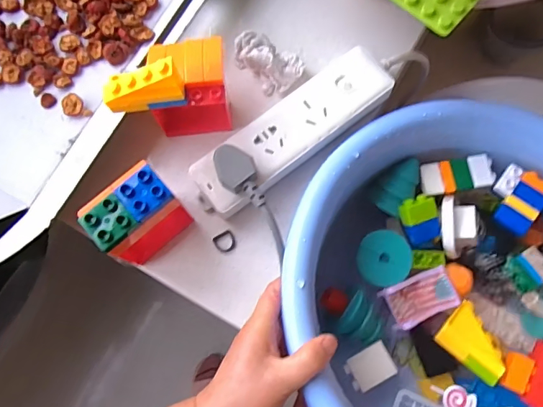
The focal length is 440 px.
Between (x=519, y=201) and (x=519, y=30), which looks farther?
(x=519, y=30)

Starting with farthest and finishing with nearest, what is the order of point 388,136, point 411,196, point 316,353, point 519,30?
point 519,30, point 411,196, point 388,136, point 316,353

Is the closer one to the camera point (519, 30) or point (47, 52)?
point (47, 52)

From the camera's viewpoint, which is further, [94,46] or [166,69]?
[94,46]

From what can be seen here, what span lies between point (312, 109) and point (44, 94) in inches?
10.30

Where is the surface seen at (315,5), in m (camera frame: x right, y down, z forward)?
(0.046, -0.206, 0.462)

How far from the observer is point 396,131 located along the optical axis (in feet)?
1.351

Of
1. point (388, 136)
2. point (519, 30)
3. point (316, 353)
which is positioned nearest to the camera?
point (316, 353)

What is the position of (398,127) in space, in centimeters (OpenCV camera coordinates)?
(11.8, -7.0, 41.2)

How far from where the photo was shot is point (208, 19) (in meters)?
0.462

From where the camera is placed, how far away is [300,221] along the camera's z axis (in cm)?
37.3

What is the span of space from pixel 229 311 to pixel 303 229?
0.327 ft

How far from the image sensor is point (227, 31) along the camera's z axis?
0.462m

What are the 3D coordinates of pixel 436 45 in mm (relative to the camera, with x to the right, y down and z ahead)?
(243, -232, 654)

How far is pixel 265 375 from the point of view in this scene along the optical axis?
1.045 feet

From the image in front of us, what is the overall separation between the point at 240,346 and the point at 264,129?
18.6cm

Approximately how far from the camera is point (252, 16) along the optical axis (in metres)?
0.468

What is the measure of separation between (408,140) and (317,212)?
126 mm

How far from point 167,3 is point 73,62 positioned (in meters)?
0.115

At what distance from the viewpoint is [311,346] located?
0.322 m

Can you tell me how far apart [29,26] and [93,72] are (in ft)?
0.276

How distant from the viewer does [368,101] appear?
1.330ft

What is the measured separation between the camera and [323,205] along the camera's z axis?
37.9cm
